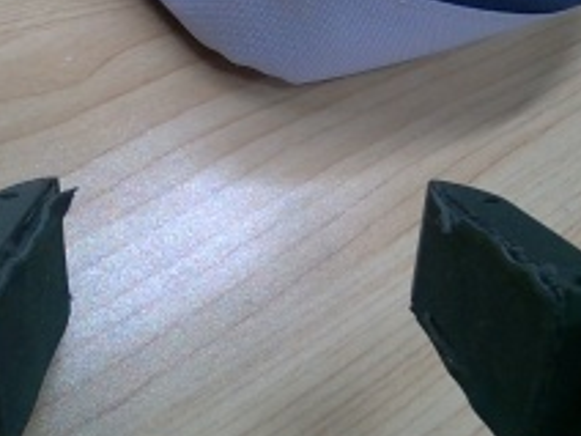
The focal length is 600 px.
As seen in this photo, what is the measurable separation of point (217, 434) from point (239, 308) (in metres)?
0.03

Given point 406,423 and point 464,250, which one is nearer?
point 464,250

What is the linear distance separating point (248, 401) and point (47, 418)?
0.04m

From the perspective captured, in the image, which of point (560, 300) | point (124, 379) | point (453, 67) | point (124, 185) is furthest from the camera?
point (453, 67)

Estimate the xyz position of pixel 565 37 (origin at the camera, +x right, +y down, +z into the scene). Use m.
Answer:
(0.098, -0.065, 0.232)

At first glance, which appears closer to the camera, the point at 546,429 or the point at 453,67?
the point at 546,429

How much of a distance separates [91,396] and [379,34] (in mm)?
105

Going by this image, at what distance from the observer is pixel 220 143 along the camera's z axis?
141 mm

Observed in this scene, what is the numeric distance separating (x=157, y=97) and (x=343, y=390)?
79 millimetres

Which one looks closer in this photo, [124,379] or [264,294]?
[124,379]

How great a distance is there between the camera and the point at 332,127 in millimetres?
159

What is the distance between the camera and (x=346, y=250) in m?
0.14

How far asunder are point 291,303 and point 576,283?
0.06 m

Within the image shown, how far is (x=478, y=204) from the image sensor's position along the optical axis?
3.76 inches

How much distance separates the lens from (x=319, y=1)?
13.3 cm

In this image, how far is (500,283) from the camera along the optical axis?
0.275 ft

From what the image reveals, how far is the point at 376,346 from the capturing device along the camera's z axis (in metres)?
0.13

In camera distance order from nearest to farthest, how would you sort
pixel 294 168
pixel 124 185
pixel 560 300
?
pixel 560 300 → pixel 124 185 → pixel 294 168

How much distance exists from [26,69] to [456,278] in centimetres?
10.1

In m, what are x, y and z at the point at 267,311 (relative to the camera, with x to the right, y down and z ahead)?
(-0.005, 0.019, 0.124)

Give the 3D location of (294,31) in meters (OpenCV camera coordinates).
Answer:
(0.000, -0.043, 0.140)

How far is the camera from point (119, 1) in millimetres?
152

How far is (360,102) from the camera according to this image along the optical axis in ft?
0.55
